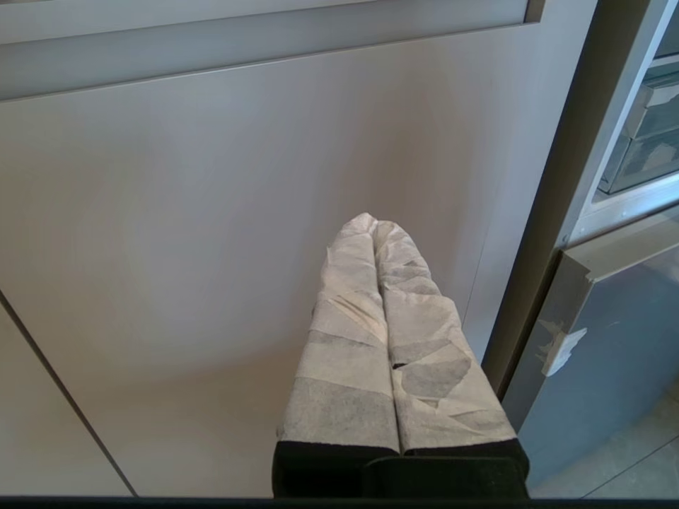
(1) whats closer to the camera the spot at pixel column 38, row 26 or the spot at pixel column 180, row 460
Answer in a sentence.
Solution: That's the spot at pixel column 38, row 26.
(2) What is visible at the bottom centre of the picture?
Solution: Gripper fingers wrapped in pale tape
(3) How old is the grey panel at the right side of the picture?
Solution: The photo cannot show its age.
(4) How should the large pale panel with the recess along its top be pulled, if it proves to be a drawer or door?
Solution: Hook the fingers into the recess along its top edge and pull gently and steadily.
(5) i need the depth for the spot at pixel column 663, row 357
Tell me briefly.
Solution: 96.2 centimeters.
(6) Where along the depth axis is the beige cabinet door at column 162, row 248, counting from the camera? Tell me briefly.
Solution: 35.9 centimeters.
